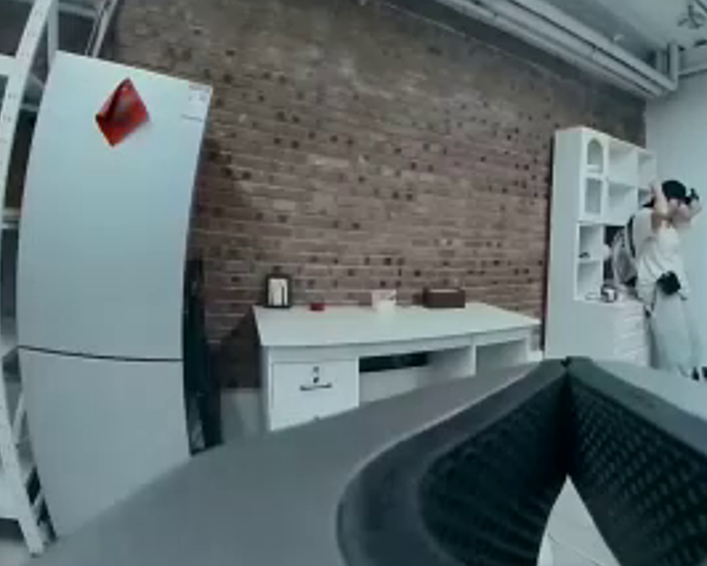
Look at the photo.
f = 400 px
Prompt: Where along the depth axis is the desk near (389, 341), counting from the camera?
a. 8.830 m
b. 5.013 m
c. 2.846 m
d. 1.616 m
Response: d.

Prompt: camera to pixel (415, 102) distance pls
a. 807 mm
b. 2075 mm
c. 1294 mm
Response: b.

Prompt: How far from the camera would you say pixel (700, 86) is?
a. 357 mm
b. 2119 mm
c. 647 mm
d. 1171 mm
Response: b.

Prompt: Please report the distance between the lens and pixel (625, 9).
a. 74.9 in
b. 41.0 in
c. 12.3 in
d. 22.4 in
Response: a.

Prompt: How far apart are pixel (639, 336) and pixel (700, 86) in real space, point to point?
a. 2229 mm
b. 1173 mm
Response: a.

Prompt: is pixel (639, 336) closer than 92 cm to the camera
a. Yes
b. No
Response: b.

